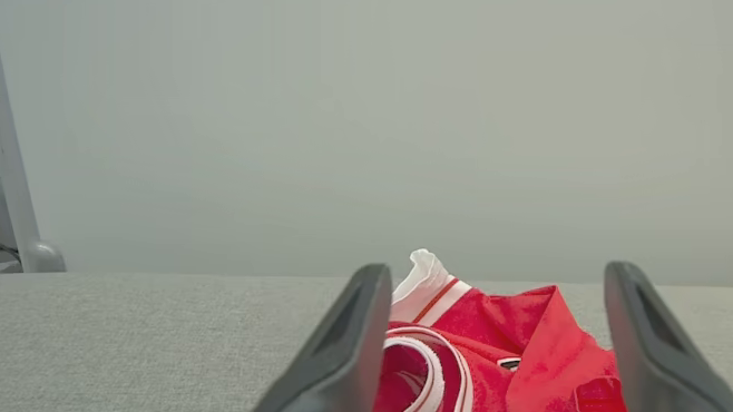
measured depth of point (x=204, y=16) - 60.3 centimetres
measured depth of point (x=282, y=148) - 65.6 centimetres
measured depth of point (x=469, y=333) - 33.6 centimetres
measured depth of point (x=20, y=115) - 66.7 centimetres
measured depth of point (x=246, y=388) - 32.4 centimetres
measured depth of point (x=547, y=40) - 57.9 centimetres
